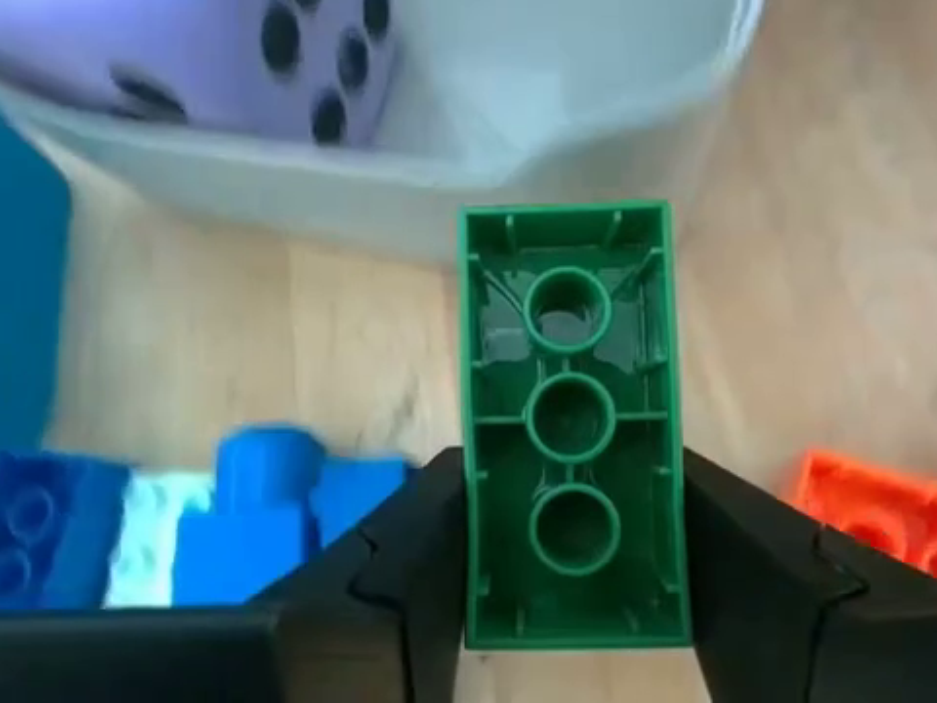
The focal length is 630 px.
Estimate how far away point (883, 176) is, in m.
0.17
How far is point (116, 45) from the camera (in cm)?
13.2
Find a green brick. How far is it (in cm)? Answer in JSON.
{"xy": [567, 264], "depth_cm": 10.0}
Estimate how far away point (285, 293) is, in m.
0.19
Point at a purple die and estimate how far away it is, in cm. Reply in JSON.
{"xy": [258, 67], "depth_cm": 14.5}
